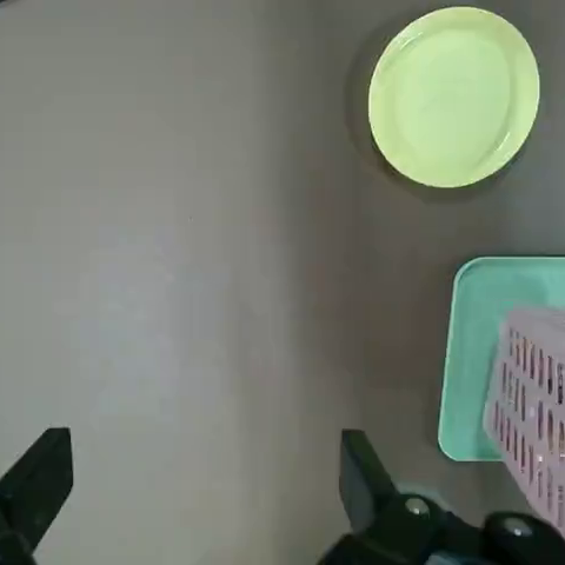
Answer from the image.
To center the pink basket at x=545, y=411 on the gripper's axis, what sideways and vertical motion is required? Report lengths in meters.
You'd move 0.286 meters right and 0.091 meters down.

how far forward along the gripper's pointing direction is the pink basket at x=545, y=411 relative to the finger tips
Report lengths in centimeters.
Approx. 24.7 centimeters.

